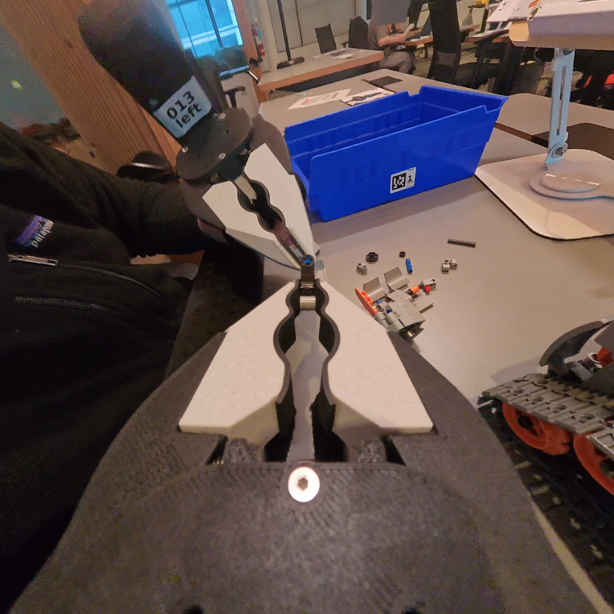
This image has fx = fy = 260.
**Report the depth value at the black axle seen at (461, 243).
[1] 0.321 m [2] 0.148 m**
[1] 0.321 m

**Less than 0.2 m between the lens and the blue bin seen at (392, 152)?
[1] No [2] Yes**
[1] No

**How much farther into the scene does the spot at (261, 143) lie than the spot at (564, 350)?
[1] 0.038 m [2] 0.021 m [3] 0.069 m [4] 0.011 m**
[1] 0.038 m

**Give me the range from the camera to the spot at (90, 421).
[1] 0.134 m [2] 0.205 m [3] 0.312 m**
[2] 0.205 m

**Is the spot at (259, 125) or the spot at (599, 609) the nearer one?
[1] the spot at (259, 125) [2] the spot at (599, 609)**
[2] the spot at (599, 609)

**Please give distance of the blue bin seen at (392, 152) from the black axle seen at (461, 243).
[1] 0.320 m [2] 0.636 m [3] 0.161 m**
[3] 0.161 m

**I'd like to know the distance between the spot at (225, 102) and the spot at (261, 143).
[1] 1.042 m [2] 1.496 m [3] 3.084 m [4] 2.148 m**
[3] 3.084 m

